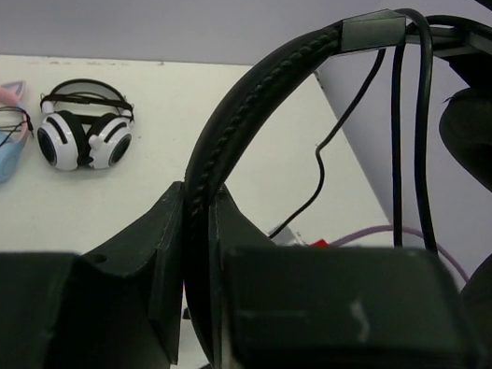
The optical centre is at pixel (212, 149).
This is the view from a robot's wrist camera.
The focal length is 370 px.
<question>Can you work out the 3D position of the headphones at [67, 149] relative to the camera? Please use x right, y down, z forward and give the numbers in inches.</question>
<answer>(-8.9, 0.0, 22.3)</answer>
